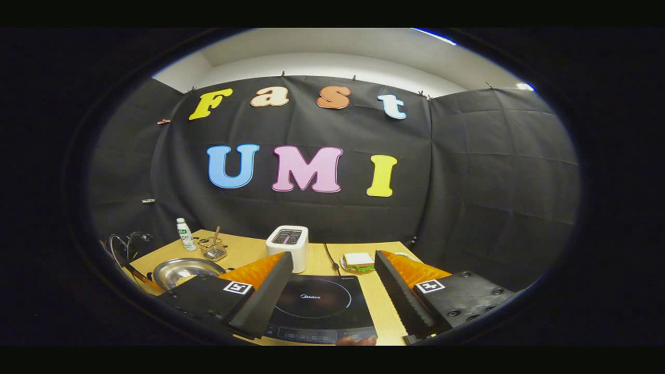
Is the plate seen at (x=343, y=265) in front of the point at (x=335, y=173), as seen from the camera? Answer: yes
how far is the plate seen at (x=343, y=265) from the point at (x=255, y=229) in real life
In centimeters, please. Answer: roughly 60.1 cm
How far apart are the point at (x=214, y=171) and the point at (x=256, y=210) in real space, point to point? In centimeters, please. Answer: roughly 38.3 cm
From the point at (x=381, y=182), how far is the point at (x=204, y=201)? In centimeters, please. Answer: roughly 108.0 cm
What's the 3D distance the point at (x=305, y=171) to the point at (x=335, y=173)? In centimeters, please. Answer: roughly 15.9 cm
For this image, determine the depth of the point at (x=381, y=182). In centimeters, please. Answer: roughly 86.8 cm
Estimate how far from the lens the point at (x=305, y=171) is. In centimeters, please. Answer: roughly 81.0 cm
